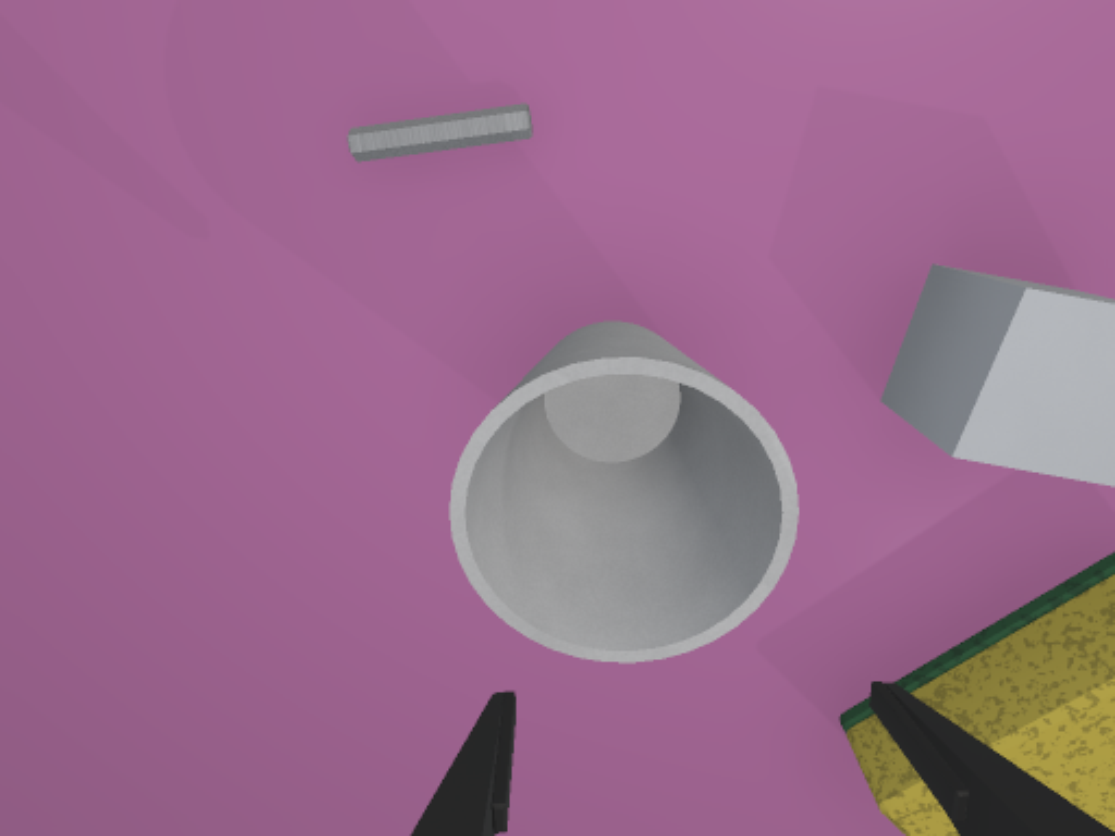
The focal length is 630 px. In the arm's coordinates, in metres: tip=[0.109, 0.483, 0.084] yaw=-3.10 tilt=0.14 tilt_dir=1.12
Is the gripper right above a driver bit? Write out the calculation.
Driver bit: at (440, 133)
Going straight down, the gripper lands at: (656, 505)
Gap right in the picture ~ -0.058 m
Gap up in the picture ~ 0.111 m
Picture right, in the arm's axes = (cos(yaw), sin(yaw)) = (cos(-3.10), sin(-3.10)) = (-0.999, -0.042)
Picture up, in the arm's axes = (-sin(yaw), cos(yaw)) = (0.042, -0.999)
Move = gap right * picture right + gap up * picture up = -0.058 * (-0.999, -0.042) + 0.111 * (0.042, -0.999) = (0.063, -0.108) m
Target = tip + move = (0.109, 0.483) + (0.063, -0.108) = (0.172, 0.375) m
Distance to move = sqrt(0.063**2 + (-0.108)**2) = 0.125 m
Lined up (within 0.02 m)? 0.125 >= 0.02, so no
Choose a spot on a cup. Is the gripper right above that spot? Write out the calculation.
Cup: at (623, 501)
Going straight down, the gripper lands at: (656, 505)
Gap right in the picture ~ -0.011 m
Gap up in the picture ~ 0.014 m
Picture right, in the arm's axes = (cos(yaw), sin(yaw)) = (cos(-3.10), sin(-3.10)) = (-0.999, -0.042)
Picture up, in the arm's axes = (-sin(yaw), cos(yaw)) = (0.042, -0.999)
Move = gap right * picture right + gap up * picture up = -0.011 * (-0.999, -0.042) + 0.014 * (0.042, -0.999) = (0.012, -0.014) m
Target = tip + move = (0.109, 0.483) + (0.012, -0.014) = (0.121, 0.469) m
Distance to move = sqrt(0.012**2 + (-0.014)**2) = 0.018 m
Lined up (within 0.02 m)? 0.018 < 0.02, so yes
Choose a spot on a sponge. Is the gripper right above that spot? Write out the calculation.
Sponge: at (1015, 704)
Going straight down, the gripper lands at: (656, 505)
Gap right in the picture ~ 0.105 m
Gap up in the picture ~ -0.049 m
Picture right, in the arm's axes = (cos(yaw), sin(yaw)) = (cos(-3.10), sin(-3.10)) = (-0.999, -0.042)
Picture up, in the arm's axes = (-sin(yaw), cos(yaw)) = (0.042, -0.999)
Move = gap right * picture right + gap up * picture up = 0.105 * (-0.999, -0.042) + (-0.049) * (0.042, -0.999) = (-0.107, 0.045) m
Target = tip + move = (0.109, 0.483) + (-0.107, 0.045) = (0.002, 0.528) m
Distance to move = sqrt((-0.107)**2 + 0.045**2) = 0.116 m
Lined up (within 0.02 m)? 0.116 >= 0.02, so no
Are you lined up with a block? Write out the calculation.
Block: at (1011, 375)
Going straight down, the gripper lands at: (656, 505)
Gap right in the picture ~ 0.073 m
Gap up in the picture ~ 0.056 m
Picture right, in the arm's axes = (cos(yaw), sin(yaw)) = (cos(-3.10), sin(-3.10)) = (-0.999, -0.042)
Picture up, in the arm's axes = (-sin(yaw), cos(yaw)) = (0.042, -0.999)
Move = gap right * picture right + gap up * picture up = 0.073 * (-0.999, -0.042) + 0.056 * (0.042, -0.999) = (-0.071, -0.059) m
Target = tip + move = (0.109, 0.483) + (-0.071, -0.059) = (0.038, 0.424) m
Distance to move = sqrt((-0.071)**2 + (-0.059)**2) = 0.092 m
Lined up (within 0.02 m)? 0.092 >= 0.02, so no
